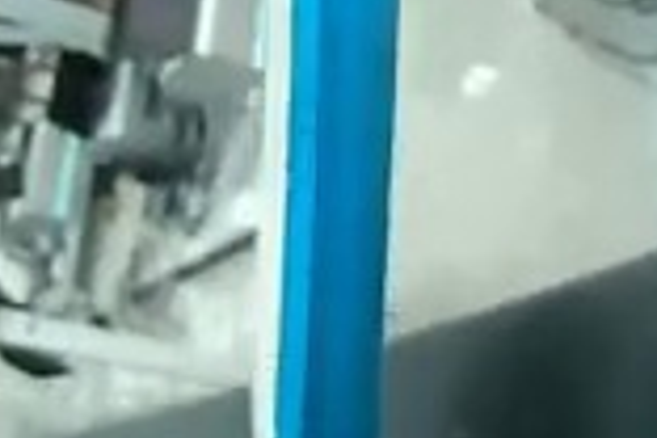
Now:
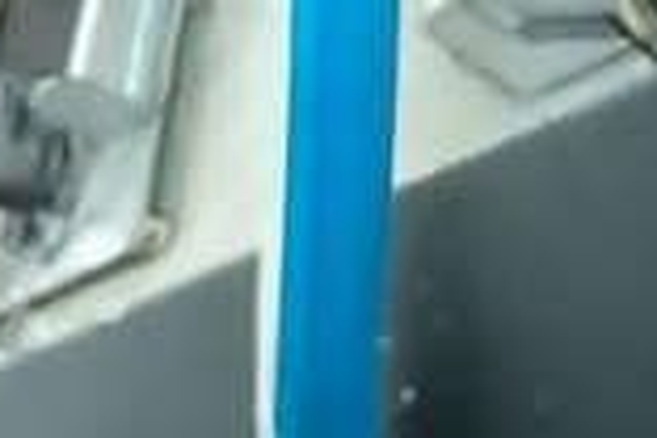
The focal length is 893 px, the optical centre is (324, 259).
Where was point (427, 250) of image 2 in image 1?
[464, 394]
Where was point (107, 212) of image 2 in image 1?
[247, 179]
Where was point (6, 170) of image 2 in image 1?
[143, 144]
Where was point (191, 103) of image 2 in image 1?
hidden
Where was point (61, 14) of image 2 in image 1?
out of view
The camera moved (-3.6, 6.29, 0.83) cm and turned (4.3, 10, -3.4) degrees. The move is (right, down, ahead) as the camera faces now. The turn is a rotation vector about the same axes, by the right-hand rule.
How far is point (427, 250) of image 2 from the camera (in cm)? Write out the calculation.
Same point in image 1: (464, 394)
Lens distortion: small
Corrected for the turn = (464, 394) rotated by (-4.3, -10, 3.4) degrees = (298, 465)
Shift in y = 465 - 250 = 215 px
Pixels from centre = 465 - 259 = 206 px
Depth = (focal length * move down - pixels from centre * move ahead) / shift = (893 * 6.29 - 206 * 0.83) / 215 = (5616.97 - 170.98) / 215 = 5445.99 / 215 = 25.3 cm
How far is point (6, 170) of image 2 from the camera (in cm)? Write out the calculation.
Same point in image 1: (143, 144)
Lens distortion: too large to triangulate
Estimated depth ≈ 225.2 cm
